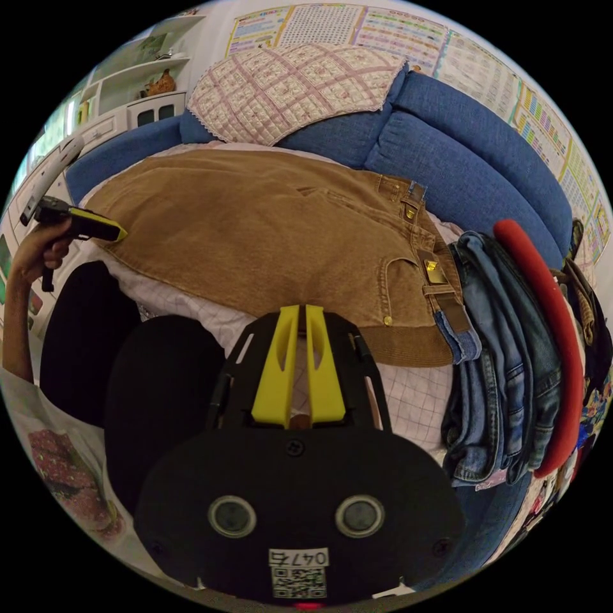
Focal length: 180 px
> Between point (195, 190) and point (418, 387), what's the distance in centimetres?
About 90.4 centimetres.
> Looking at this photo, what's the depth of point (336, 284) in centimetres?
About 38.0 centimetres.
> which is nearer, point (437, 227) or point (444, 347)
Point (444, 347).
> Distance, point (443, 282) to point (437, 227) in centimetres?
About 58.8 centimetres.
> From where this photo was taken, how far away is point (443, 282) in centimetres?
About 43.7 centimetres.
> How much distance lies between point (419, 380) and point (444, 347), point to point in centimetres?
About 9.6 centimetres.
